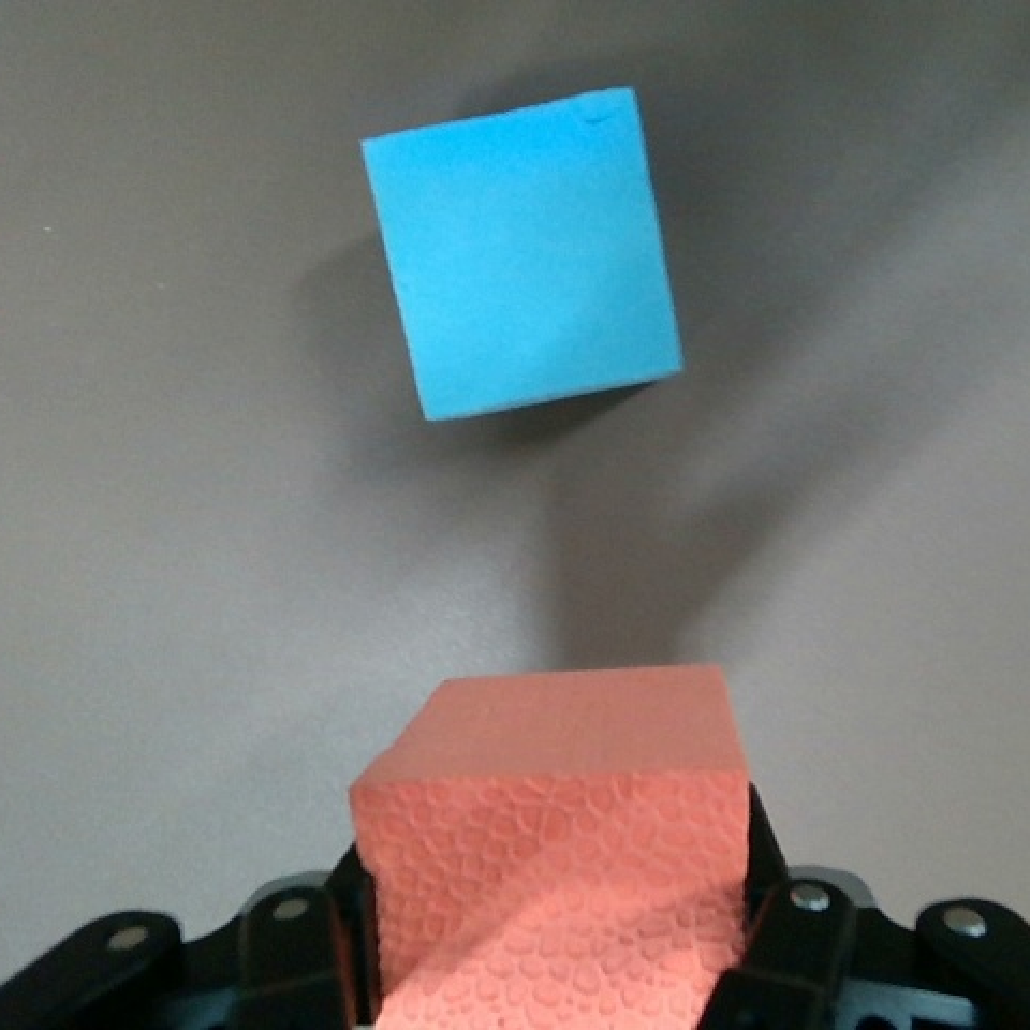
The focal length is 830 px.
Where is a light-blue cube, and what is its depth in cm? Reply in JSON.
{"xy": [518, 215], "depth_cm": 17.5}
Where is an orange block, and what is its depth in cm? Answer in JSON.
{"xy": [550, 825], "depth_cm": 11.8}
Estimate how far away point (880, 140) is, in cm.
23.2
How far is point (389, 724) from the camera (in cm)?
25.2
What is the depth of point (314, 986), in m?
0.095
